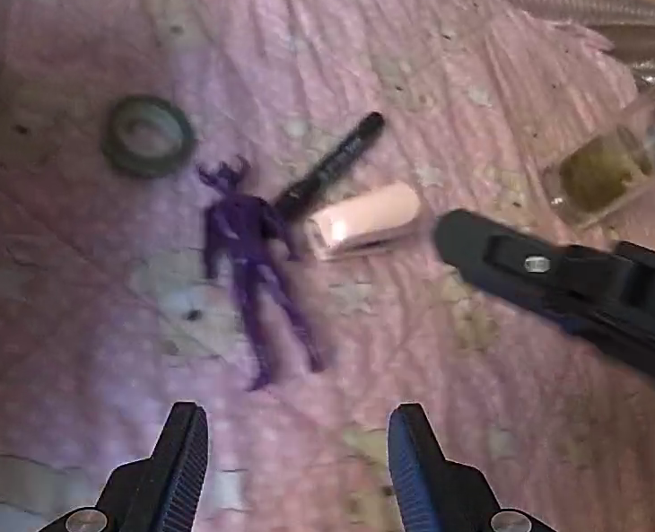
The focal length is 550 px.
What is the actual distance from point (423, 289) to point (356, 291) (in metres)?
0.050

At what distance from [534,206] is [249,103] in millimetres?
251

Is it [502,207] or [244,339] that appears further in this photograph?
[502,207]

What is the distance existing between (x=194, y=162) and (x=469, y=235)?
0.537ft

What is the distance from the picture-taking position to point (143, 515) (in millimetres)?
76

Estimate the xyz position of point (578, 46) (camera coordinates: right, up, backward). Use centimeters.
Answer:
(35.8, 30.9, -68.4)

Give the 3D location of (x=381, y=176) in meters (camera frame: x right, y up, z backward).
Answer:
(0.035, 0.057, -0.350)

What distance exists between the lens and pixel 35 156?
0.232m

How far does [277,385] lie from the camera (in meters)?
0.252

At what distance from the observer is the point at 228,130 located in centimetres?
29.8

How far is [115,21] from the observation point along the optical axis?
290mm

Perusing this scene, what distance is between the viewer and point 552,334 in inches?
15.00

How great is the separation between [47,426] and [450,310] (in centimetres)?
23.7

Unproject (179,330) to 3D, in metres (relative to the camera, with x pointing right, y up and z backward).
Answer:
(-0.065, -0.029, -0.238)

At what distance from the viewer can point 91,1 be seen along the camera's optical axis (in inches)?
11.31

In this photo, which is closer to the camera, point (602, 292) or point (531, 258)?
point (602, 292)

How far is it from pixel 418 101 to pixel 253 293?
0.780 feet

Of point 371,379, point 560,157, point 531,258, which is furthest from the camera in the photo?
point 560,157

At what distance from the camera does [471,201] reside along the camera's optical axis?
0.392m

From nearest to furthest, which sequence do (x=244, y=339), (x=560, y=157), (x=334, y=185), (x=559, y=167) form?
(x=244, y=339) < (x=334, y=185) < (x=559, y=167) < (x=560, y=157)

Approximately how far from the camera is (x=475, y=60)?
485 mm

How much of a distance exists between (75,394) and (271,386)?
9.0 cm

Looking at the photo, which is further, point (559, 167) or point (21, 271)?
point (559, 167)
